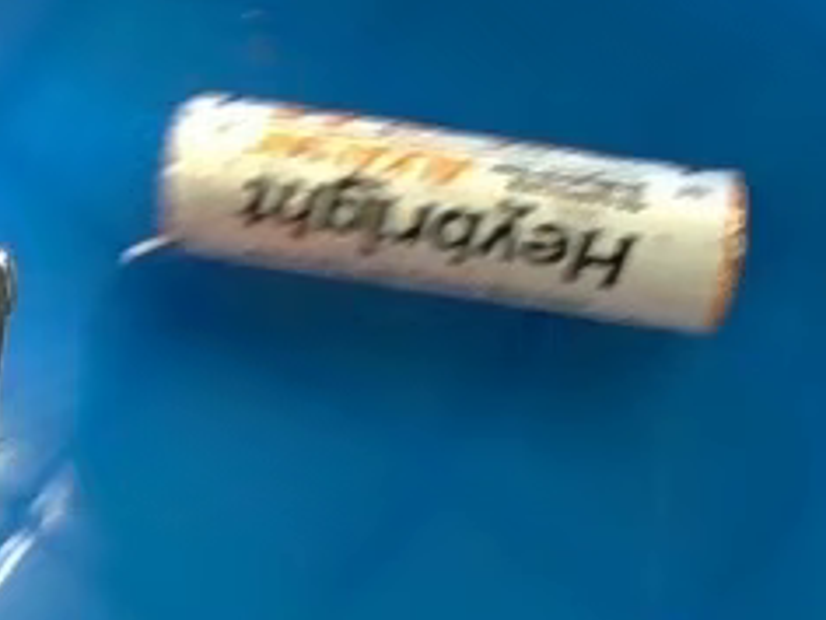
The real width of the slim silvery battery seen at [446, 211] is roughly 1.4cm.
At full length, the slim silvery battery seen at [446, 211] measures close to 4.9cm.
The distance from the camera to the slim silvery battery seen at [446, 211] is 11.4cm.
